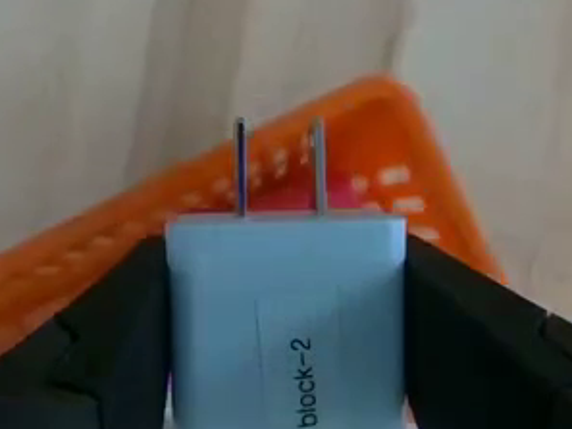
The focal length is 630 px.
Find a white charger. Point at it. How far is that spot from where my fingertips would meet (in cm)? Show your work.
Where the fingertips would meet: at (296, 270), depth ≈ 10.9 cm
White charger: at (284, 277), depth ≈ 8.9 cm
Ahead = object depth - fingertip depth = 8.9 - 10.9 = -2.0 cm
Right of the fingertips ≈ -0.4 cm
Down from the fingertips ≈ -0.2 cm
Total distance = √(ahead² + right² + down²) = √((-2.0)² + (-0.4)² + (-0.2)²) = 2.0 cm
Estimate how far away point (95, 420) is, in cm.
6.1
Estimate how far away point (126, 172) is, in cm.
17.7
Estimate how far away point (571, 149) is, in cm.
17.3
